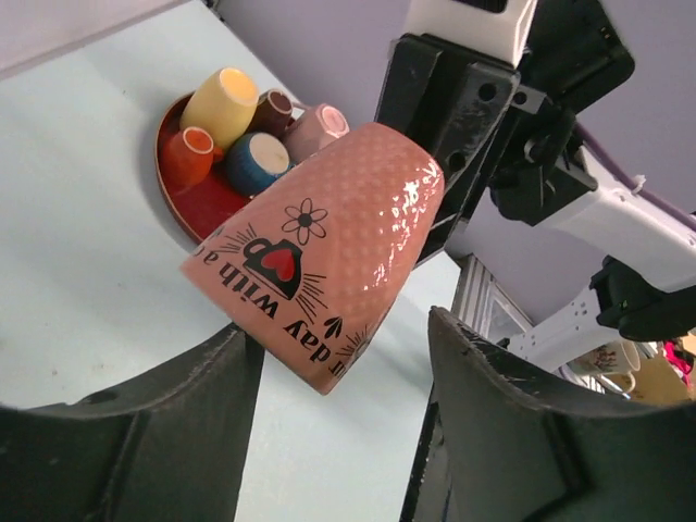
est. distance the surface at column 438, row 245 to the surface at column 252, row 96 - 40.2cm
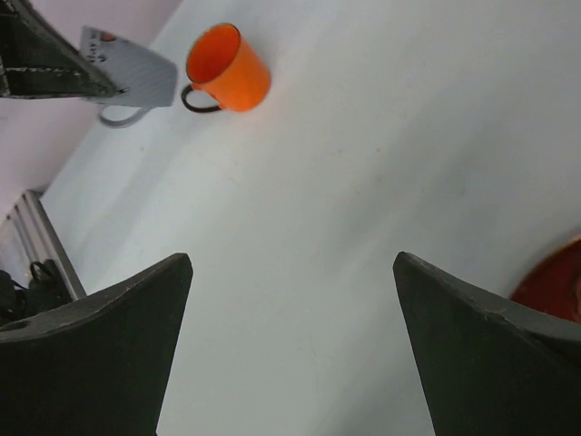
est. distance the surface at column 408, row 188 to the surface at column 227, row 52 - 32.6cm
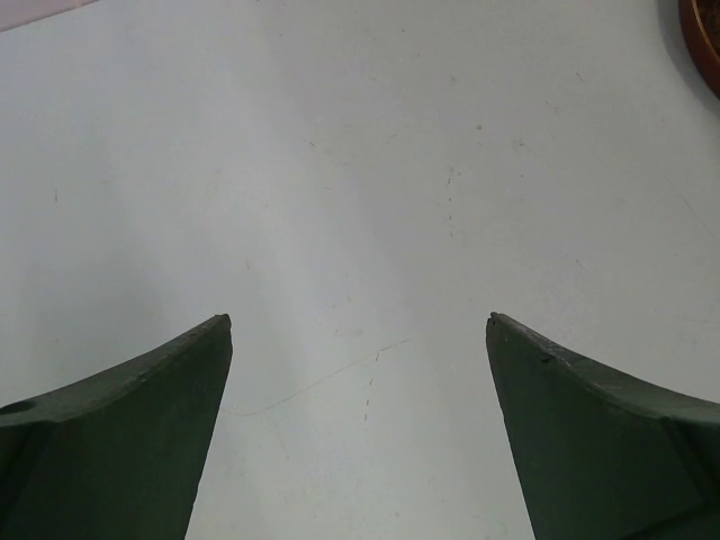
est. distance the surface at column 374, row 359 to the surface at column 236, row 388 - 10.8cm
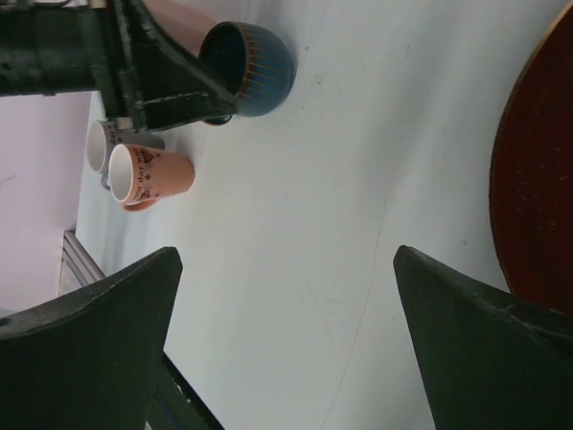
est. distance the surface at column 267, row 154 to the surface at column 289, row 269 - 12.1cm
